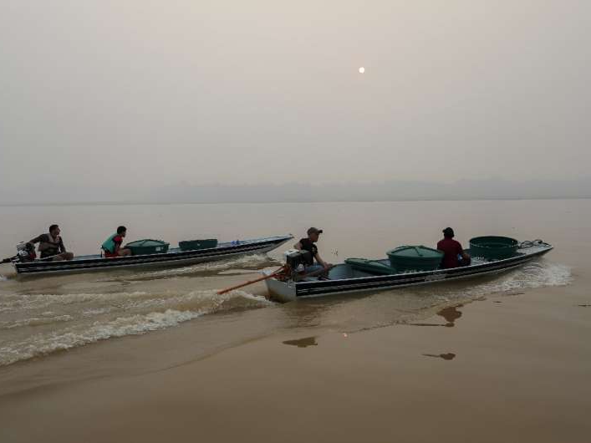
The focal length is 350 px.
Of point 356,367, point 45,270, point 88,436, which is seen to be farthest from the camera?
point 45,270

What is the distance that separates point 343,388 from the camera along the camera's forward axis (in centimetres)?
521

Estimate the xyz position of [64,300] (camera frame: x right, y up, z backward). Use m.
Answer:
(-6.66, -2.29, -10.28)

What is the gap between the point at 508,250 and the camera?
14468 millimetres

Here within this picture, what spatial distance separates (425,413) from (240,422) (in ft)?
7.82

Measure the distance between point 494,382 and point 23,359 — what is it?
26.2 ft

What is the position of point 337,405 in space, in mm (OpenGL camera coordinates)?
(561, -2473, -4740)

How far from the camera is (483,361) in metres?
6.13

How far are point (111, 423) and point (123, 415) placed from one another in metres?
0.17

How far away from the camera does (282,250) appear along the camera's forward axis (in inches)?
945

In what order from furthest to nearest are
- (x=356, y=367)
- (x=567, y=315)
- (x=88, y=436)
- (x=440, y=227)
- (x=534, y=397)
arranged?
(x=440, y=227), (x=567, y=315), (x=356, y=367), (x=534, y=397), (x=88, y=436)

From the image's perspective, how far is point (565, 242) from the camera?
78.3ft

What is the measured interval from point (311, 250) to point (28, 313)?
25.7 ft

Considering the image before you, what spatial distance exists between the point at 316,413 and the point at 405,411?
1.16 meters

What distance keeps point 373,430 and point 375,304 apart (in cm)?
595

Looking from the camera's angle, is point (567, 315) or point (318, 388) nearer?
point (318, 388)

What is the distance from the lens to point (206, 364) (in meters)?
6.14

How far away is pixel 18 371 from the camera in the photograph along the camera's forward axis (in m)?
5.98

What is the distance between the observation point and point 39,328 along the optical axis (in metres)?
8.04

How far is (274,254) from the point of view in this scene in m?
21.8

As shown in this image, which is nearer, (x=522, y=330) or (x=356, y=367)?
(x=356, y=367)

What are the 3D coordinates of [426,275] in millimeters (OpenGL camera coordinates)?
(4373, -1807, -11768)

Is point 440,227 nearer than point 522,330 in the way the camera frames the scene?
No
